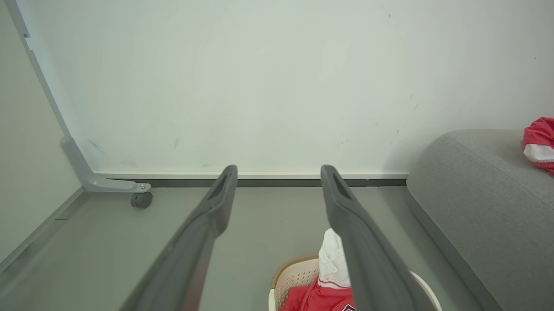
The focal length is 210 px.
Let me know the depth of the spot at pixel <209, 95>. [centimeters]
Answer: I'd say 62.9 centimeters.
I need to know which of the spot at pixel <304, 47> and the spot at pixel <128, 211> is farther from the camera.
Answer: My answer is the spot at pixel <128, 211>.
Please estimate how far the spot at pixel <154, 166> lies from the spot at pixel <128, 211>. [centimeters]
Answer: Just about 17.3 centimeters.
